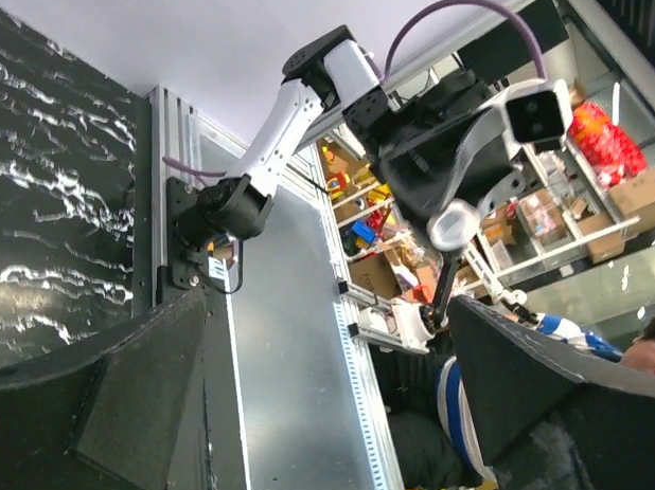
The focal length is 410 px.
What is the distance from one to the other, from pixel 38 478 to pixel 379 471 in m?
0.873

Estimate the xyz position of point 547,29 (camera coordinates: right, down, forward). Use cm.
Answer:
(54.6, -53.7, 100.9)

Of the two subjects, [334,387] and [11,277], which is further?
[334,387]

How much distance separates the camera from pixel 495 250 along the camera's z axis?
3.602 metres

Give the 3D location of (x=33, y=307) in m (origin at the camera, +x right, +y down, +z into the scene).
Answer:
(-0.302, 0.064, 0.424)

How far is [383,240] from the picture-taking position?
3.336 metres

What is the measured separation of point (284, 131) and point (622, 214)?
3442 mm

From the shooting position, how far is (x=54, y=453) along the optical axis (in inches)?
2.74

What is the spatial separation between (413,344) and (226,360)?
0.692 meters

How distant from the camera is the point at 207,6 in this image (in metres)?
0.670

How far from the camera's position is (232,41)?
736 mm

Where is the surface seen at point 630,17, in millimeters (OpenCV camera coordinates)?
(2744, -2066, 3683)

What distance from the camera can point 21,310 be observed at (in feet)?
1.357

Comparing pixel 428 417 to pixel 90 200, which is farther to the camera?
pixel 428 417

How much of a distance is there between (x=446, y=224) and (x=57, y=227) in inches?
17.59

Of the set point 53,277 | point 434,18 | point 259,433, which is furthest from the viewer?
point 434,18

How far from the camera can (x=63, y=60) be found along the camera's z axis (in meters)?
0.605

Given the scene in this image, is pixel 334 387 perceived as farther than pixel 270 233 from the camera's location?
No

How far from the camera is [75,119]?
1.896 ft

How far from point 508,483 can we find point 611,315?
165.25 inches

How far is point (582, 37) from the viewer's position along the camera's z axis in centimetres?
375.9

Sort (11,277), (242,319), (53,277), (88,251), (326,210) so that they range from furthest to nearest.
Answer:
(326,210), (242,319), (88,251), (53,277), (11,277)

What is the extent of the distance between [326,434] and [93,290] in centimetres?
46.4
